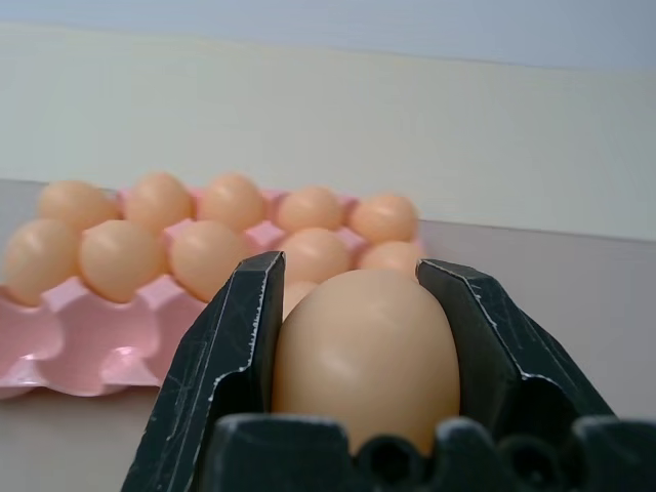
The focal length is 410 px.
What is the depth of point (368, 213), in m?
0.236
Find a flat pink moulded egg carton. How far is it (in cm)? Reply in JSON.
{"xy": [60, 350], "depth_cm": 17.6}
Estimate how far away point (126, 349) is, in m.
0.182
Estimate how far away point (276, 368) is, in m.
0.076
